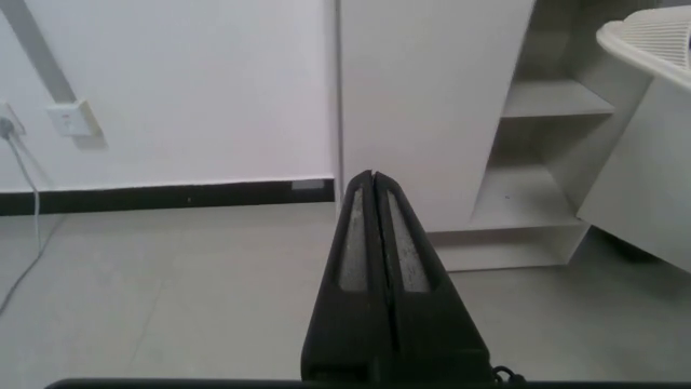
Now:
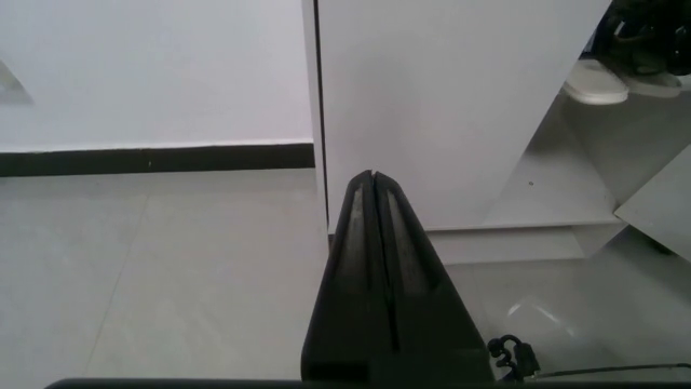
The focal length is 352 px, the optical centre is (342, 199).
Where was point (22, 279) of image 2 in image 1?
[79, 291]
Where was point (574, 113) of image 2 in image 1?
[536, 146]
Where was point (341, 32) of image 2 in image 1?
[356, 70]
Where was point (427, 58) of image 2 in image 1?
[411, 86]
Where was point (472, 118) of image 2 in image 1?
[447, 129]
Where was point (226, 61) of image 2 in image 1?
[261, 111]
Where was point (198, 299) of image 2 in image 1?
[231, 303]
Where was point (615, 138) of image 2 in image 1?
[566, 158]
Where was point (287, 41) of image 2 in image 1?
[309, 96]
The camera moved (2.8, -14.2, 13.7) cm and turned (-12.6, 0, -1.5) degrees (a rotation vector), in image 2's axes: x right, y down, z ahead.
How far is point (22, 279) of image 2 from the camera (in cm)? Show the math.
In image 1: (79, 291)
Lens distortion: small
With the camera's turn undone = (79, 291) rotated by (12.6, 0, 1.5) degrees = (86, 205)
Disparity in y = 205 - 279 = -74 px
Pixels from centre = 205 - 199 = 6 px
Depth = (focal length · move down - pixels from centre · move ahead) / disparity = (352 · (-14.2) - 6 · 13.7) / (-74) = (-4998.4 - 82.2) / (-74) = -5080.6 / (-74) = 68.7 cm
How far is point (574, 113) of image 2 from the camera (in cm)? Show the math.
In image 1: (536, 146)
Lens distortion: small
With the camera's turn undone = (536, 146) rotated by (12.6, 0, 1.5) degrees = (550, 68)
Disparity in y = 68 - 113 = -45 px
Pixels from centre = 68 - 199 = -131 px
Depth = (focal length · move down - pixels from centre · move ahead) / disparity = (352 · (-14.2) - (-131) · 13.7) / (-45) = (-4998.4 - (-1794.7)) / (-45) = -3203.7 / (-45) = 71.2 cm
